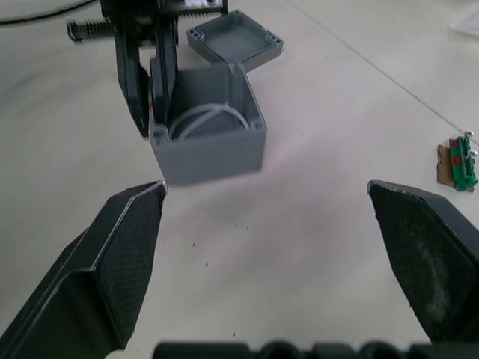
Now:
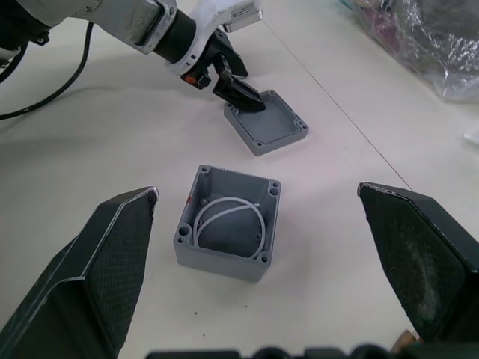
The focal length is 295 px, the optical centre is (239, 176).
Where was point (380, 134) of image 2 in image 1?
[361, 38]
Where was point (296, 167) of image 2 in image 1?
[276, 84]
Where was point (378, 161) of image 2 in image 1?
[363, 65]
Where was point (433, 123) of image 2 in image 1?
[415, 19]
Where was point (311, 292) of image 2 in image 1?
[315, 202]
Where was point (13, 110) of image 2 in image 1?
out of view
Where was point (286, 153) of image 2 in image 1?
[263, 72]
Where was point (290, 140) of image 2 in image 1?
[265, 57]
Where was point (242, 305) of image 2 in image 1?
[243, 227]
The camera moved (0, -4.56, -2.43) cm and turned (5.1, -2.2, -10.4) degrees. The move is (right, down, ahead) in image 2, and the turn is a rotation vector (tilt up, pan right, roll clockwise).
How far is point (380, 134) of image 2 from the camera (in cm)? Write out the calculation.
Match in image 1: (361, 38)
Lens distortion: small
With the camera's turn undone = (361, 38) rotated by (-5.1, 2.2, 10.4) degrees = (390, 91)
Disparity in y = 91 − 134 = -43 px
Pixels from centre = 91 − 176 = -85 px
Depth = (focal length × move down − pixels from centre × move ahead) ÷ disparity = (295 × (-4.56) − (-85) × (-2.43)) ÷ (-43) = (-1345.2 − 206.55) ÷ (-43) = -1551.75 ÷ (-43) = 36.1 cm
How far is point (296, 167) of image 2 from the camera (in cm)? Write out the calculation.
Match in image 1: (276, 84)
Lens distortion: small
With the camera's turn undone = (276, 84) rotated by (-5.1, 2.2, 10.4) degrees = (300, 120)
Disparity in y = 120 − 167 = -47 px
Pixels from centre = 120 − 176 = -56 px
Depth = (focal length × move down − pixels from centre × move ahead) ÷ disparity = (295 × (-4.56) − (-56) × (-2.43)) ÷ (-47) = (-1345.2 − 136.08) ÷ (-47) = -1481.28 ÷ (-47) = 31.5 cm
